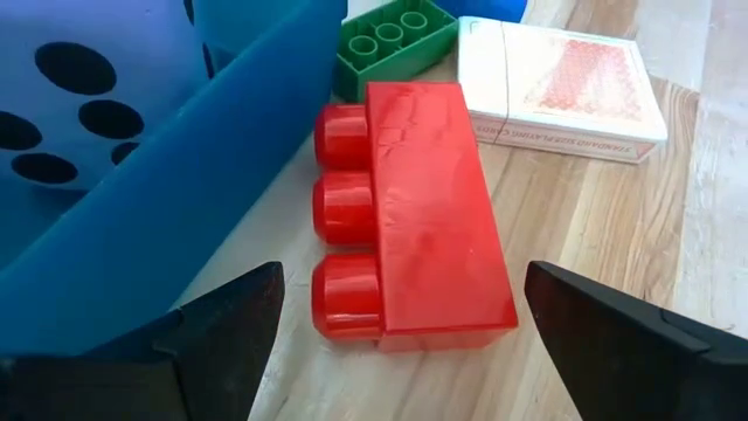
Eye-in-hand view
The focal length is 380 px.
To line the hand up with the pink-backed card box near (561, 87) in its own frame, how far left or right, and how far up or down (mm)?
right 73, up 51
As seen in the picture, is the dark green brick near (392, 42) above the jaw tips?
yes
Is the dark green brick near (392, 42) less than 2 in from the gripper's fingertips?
no
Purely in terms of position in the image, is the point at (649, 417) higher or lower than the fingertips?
lower
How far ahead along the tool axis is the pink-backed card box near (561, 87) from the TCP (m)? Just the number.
0.084
